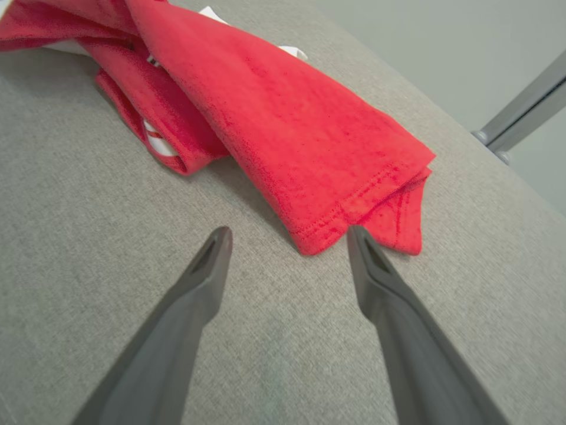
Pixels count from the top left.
Which of pixel x=394, y=173 and pixel x=446, y=356 is the camera farther from?

Pixel x=394, y=173.

How far is pixel x=28, y=229 from me, looking through this camera?

6.4 in.

Camera-to-pixel x=123, y=307 range?

6.0 in.

